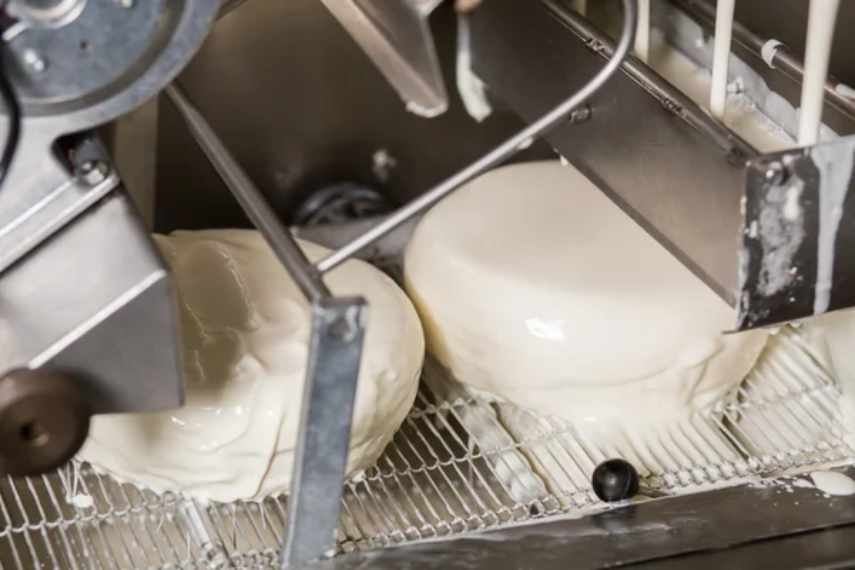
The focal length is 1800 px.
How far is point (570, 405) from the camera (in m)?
1.064
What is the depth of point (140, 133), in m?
1.215
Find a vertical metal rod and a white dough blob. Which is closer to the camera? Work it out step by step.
Vertical metal rod: pixel (251, 198), depth: about 88.0 cm
White dough blob: pixel (567, 301), depth: about 105.0 cm
Compare the depths: 88.0 < 105.0
Closer: vertical metal rod
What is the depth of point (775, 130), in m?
1.054
